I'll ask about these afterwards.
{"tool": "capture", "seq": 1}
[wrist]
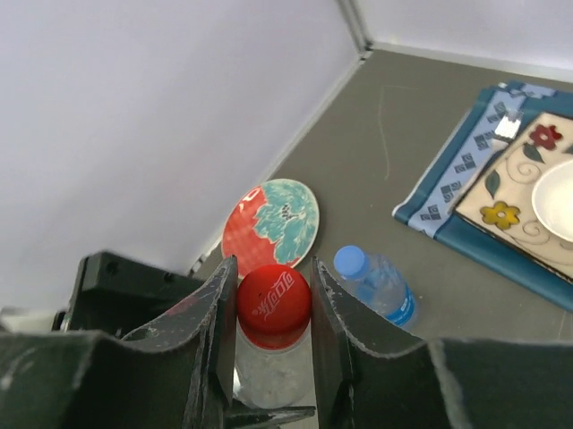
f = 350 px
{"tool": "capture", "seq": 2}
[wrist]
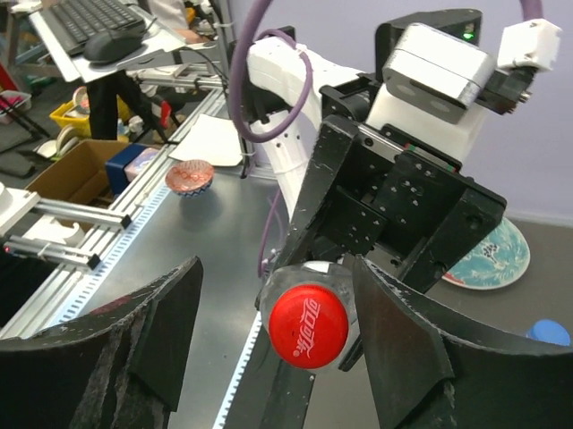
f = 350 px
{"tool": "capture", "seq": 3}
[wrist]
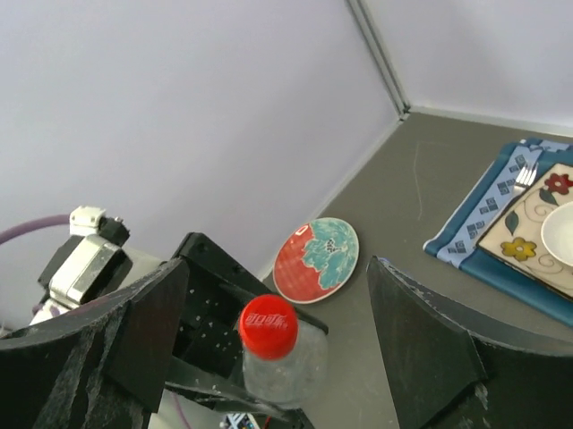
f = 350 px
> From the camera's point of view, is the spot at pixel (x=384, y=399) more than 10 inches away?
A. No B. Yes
B.
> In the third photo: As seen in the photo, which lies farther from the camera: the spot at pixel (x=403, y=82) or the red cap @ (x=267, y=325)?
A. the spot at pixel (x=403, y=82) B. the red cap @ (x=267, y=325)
A.
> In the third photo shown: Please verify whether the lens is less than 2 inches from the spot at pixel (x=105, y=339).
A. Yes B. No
B.
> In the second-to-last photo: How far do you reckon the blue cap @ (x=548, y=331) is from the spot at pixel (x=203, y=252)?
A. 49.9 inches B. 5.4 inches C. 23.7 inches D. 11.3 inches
C.
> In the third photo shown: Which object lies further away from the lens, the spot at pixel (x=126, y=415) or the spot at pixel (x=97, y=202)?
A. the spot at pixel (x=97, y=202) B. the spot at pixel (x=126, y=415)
A.
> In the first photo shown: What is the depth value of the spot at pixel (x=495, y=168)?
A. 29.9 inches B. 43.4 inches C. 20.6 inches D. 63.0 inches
C.
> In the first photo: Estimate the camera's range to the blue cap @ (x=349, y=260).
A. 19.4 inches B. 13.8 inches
B.
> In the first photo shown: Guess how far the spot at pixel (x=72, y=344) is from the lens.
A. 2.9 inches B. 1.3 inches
B.
